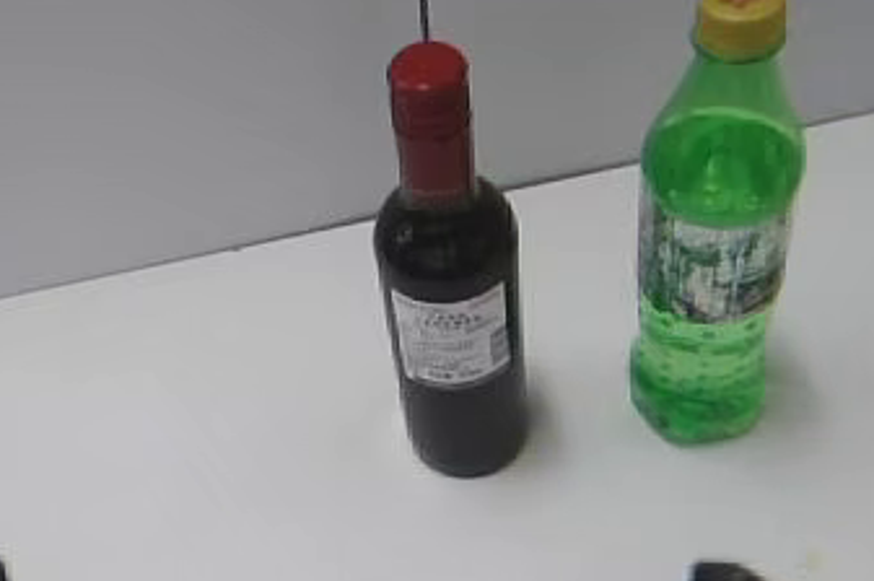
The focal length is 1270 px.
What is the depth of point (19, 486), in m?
0.649
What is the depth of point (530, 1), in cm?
63.5
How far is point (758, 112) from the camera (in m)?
0.466
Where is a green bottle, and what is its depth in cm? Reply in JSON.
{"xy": [727, 141], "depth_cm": 47.3}
